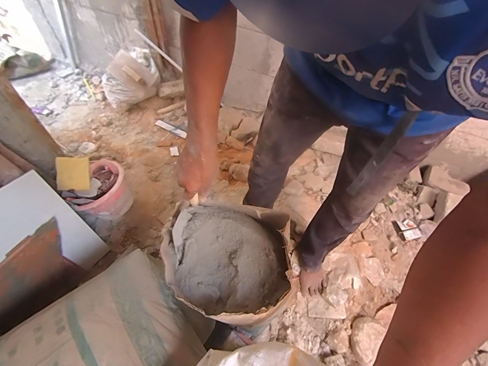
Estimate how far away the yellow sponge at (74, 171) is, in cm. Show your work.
Edges: (56, 174), (89, 174)
True size ≈ 13.1 cm
Size in the image = 89 - 56 = 33 px
Focal length ≈ 240 px
Depth = focal length * true size / size in the image = 240 * 13.1 / 33 = 95.3 cm
